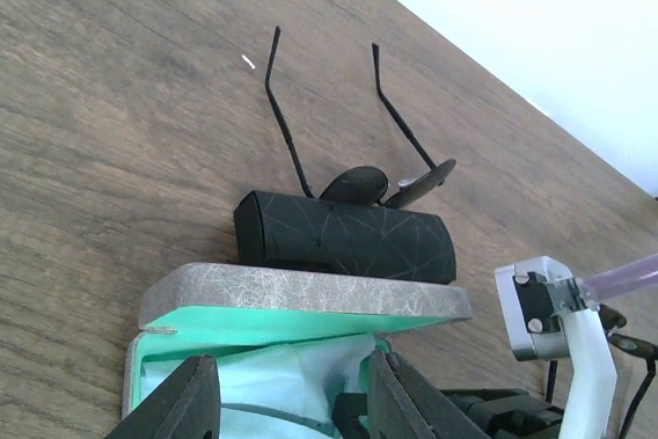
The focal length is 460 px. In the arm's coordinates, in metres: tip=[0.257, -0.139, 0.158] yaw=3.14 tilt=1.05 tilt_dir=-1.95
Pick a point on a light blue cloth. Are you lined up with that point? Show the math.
Light blue cloth: pixel (280, 390)
Spot straight below the gripper: (121, 429)
Offset right in the picture ≈ 0.071 m
Offset up in the picture ≈ 0.018 m
Picture right, in the arm's axes = (cos(yaw), sin(yaw)) = (cos(3.14), sin(3.14)) = (-1.000, 0.002)
Picture up, in the arm's axes = (-sin(yaw), cos(yaw)) = (-0.002, -1.000)
Move = offset right × picture right + offset up × picture up = 0.071 × (-1.000, 0.002) + 0.018 × (-0.002, -1.000) = (-0.071, -0.018) m
Target = tip + move = (0.257, -0.139) + (-0.071, -0.018) = (0.186, -0.157) m
Length of the move = √((-0.071)² + (-0.018)²) = 0.073 m
Lined up (within 0.02 m)? 0.073 ≥ 0.02, so no
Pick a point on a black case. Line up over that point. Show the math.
Black case: pixel (291, 232)
Spot straight below the gripper: (121, 429)
Offset right in the picture ≈ 0.068 m
Offset up in the picture ≈ 0.102 m
Picture right, in the arm's axes = (cos(yaw), sin(yaw)) = (cos(3.14), sin(3.14)) = (-1.000, 0.002)
Picture up, in the arm's axes = (-sin(yaw), cos(yaw)) = (-0.002, -1.000)
Move = offset right × picture right + offset up × picture up = 0.068 × (-1.000, 0.002) + 0.102 × (-0.002, -1.000) = (-0.068, -0.102) m
Target = tip + move = (0.257, -0.139) + (-0.068, -0.102) = (0.189, -0.241) m
Length of the move = √((-0.068)² + (-0.102)²) = 0.123 m
Lined up before moving (within 0.02 m)? 0.123 ≥ 0.02, so no
